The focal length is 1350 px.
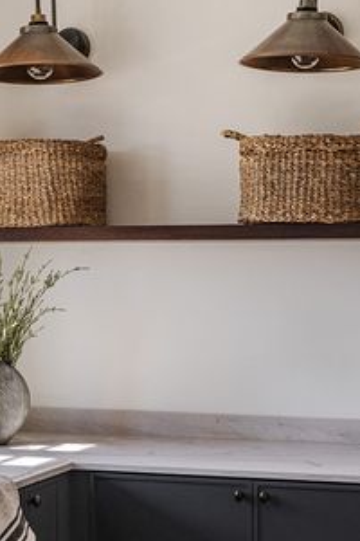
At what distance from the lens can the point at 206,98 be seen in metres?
4.20

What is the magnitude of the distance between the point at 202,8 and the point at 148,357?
109 centimetres

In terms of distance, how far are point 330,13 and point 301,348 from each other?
3.29 feet

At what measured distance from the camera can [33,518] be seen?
3396 mm

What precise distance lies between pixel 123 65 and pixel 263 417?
3.89 feet

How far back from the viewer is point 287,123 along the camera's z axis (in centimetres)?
413

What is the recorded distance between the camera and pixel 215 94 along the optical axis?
4.20 m

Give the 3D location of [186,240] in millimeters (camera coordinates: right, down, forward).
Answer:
(18, -87, 3978)

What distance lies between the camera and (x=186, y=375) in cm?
421

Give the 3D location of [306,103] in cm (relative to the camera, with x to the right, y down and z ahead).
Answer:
(38, -50, 411)

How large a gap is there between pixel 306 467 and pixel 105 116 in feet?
4.59

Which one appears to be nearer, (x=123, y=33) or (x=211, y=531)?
(x=211, y=531)

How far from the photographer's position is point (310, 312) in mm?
4093

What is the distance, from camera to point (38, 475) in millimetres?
3422

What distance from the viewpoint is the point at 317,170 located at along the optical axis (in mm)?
3777

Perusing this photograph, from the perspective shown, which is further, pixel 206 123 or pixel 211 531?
pixel 206 123

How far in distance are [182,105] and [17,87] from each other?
56 cm

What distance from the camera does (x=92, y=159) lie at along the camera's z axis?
4100 mm

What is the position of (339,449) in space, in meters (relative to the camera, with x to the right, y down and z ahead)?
(0.46, 0.52, 3.87)

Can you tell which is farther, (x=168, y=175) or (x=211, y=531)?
(x=168, y=175)

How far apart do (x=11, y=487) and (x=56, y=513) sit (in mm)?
377
